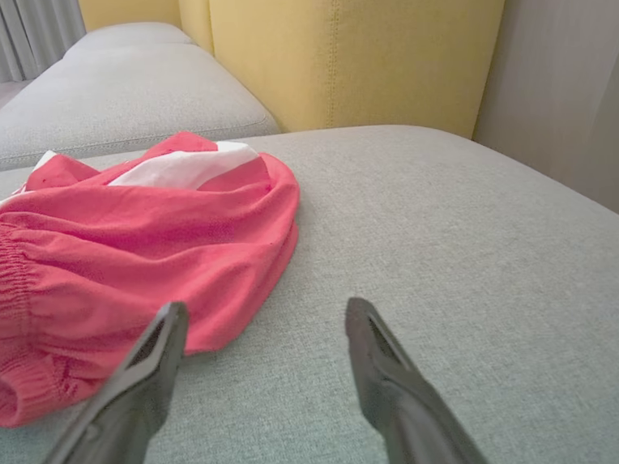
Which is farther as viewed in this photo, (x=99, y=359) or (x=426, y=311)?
(x=426, y=311)

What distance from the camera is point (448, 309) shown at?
23.4 centimetres

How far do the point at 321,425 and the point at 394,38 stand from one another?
2.005ft

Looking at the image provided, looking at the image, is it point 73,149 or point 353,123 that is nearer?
point 73,149

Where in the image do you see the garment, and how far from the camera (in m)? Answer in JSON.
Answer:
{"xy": [122, 232], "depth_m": 0.197}

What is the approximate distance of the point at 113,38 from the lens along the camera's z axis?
178.8cm

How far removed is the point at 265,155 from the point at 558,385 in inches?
9.45

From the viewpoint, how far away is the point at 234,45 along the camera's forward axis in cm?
119.8

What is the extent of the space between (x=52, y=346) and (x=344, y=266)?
0.172m

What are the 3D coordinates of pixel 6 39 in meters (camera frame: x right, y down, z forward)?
(-2.371, -1.528, 2.992)

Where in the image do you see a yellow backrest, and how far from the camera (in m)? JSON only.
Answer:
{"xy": [349, 38], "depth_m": 0.628}

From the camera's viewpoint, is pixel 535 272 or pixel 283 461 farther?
pixel 535 272

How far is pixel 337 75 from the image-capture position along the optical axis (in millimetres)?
655

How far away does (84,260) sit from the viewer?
170 millimetres

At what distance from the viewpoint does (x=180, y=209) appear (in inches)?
8.61

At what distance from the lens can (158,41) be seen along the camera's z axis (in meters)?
1.634

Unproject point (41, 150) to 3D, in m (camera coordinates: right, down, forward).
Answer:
(-0.418, -0.131, 0.593)

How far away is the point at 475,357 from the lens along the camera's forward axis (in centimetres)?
20.6

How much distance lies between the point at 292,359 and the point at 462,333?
0.305ft
